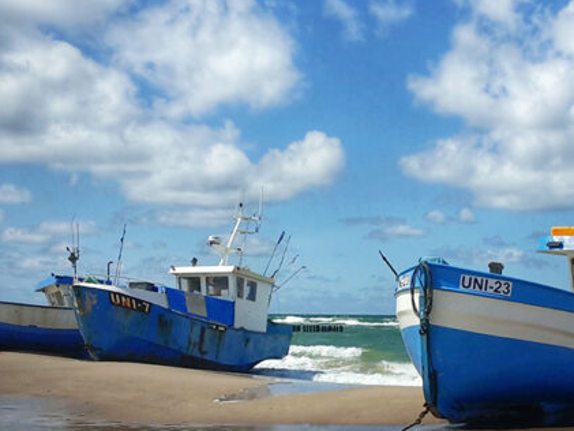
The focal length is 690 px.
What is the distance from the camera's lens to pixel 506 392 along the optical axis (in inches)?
443

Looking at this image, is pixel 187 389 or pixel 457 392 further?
pixel 187 389

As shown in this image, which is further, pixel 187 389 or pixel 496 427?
pixel 187 389

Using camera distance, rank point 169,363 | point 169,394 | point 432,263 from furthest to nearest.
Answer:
point 169,363 > point 169,394 > point 432,263

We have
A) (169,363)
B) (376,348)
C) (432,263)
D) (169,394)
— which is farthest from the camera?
(376,348)

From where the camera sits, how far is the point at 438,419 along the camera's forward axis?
12513 millimetres

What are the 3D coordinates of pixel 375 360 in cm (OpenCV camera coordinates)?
(469, 763, 3601)

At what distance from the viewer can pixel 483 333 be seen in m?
10.8

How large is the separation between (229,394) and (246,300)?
37.8ft

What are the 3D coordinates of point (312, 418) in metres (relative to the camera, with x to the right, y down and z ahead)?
(0.49, 3.69, 12.65)

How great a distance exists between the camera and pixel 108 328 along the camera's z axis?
23.0 m

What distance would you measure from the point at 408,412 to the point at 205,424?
3808 millimetres

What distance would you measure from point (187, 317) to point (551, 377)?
586 inches

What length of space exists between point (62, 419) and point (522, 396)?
7877 mm

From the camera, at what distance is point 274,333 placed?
29163 mm

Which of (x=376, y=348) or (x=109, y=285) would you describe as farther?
(x=376, y=348)

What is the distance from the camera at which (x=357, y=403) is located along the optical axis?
1399 cm

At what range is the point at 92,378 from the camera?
18200mm

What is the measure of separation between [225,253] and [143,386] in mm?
12751

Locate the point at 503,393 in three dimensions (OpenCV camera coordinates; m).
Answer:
(3.60, 2.96, 11.24)

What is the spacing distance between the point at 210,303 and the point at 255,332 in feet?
8.67

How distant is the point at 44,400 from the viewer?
49.3ft

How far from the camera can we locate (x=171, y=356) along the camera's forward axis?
78.5 ft
